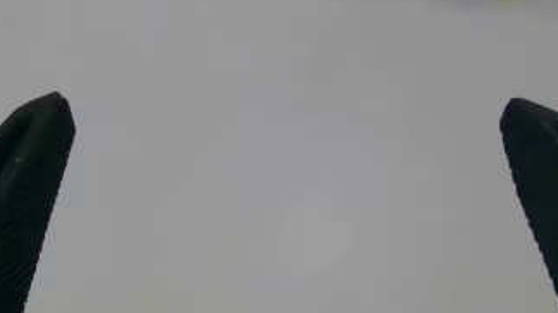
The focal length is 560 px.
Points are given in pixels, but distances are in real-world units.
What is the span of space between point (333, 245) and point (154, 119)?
0.13 metres

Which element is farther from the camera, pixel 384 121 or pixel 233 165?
pixel 384 121

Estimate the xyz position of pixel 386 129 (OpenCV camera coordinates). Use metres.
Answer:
(0.064, -0.016, 0.339)

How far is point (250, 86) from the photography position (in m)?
0.35

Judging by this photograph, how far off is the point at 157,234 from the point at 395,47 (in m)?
0.22

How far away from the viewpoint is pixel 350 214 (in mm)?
293

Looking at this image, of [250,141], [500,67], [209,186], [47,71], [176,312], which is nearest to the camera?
[176,312]

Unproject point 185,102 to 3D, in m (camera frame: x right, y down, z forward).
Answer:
(-0.058, -0.033, 0.340)

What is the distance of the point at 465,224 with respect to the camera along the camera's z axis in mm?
295

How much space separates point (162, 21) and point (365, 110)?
162mm

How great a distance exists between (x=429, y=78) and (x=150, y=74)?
184 mm

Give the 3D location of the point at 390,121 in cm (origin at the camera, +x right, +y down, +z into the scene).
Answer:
(6.7, -2.2, 34.4)

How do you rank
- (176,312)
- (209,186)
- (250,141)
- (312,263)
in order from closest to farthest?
(176,312)
(312,263)
(209,186)
(250,141)

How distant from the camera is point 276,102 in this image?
1.140ft

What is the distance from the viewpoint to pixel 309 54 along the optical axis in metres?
0.39

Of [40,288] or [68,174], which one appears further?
[68,174]

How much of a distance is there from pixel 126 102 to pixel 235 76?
0.07 metres

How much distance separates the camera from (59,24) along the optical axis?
0.38 metres

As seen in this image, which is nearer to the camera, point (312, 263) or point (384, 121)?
point (312, 263)

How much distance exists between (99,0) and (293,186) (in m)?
0.22

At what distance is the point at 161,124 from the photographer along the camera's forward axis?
1.062 ft

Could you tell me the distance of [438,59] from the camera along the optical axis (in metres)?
0.39

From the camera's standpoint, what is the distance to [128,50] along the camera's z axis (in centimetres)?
36.9
